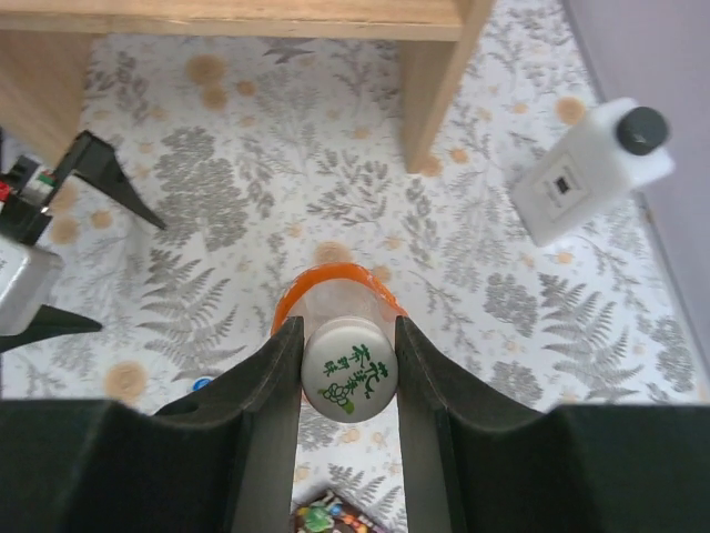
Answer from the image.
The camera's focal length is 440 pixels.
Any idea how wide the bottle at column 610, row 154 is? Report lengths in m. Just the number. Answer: 0.073
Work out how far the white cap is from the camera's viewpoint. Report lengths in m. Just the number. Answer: 0.124
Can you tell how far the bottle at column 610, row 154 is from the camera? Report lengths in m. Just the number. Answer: 0.343
